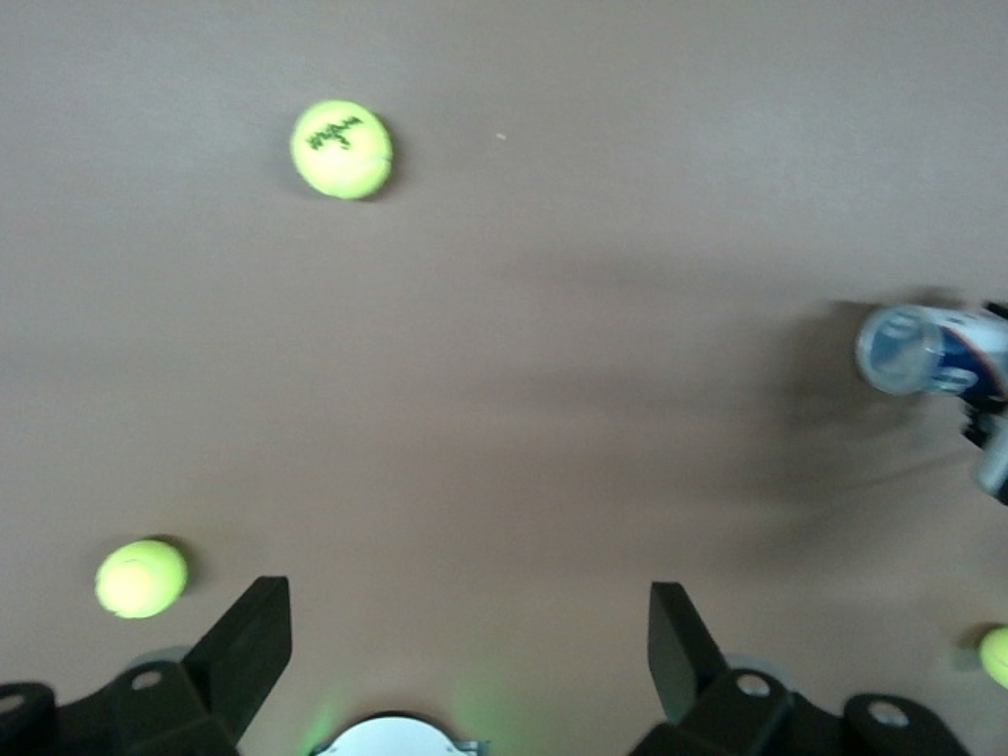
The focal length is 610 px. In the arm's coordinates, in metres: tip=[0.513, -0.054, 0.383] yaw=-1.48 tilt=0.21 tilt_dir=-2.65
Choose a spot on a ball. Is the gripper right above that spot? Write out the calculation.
Ball: at (340, 145)
Spot straight below the gripper: (460, 334)
Gap right in the picture ≈ -0.079 m
Gap up in the picture ≈ 0.151 m
Picture right, in the arm's axes = (cos(yaw), sin(yaw)) = (cos(-1.48), sin(-1.48)) = (0.091, -0.996)
Picture up, in the arm's axes = (-sin(yaw), cos(yaw)) = (0.996, 0.091)
Move = gap right × picture right + gap up × picture up = -0.079 × (0.091, -0.996) + 0.151 × (0.996, 0.091) = (0.143, 0.092) m
Target = tip + move = (0.513, -0.054) + (0.143, 0.092) = (0.656, 0.038) m
Distance to move = √(0.143² + 0.092²) = 0.170 m
Lined up (within 0.02 m)? 0.170 ≥ 0.02, so no
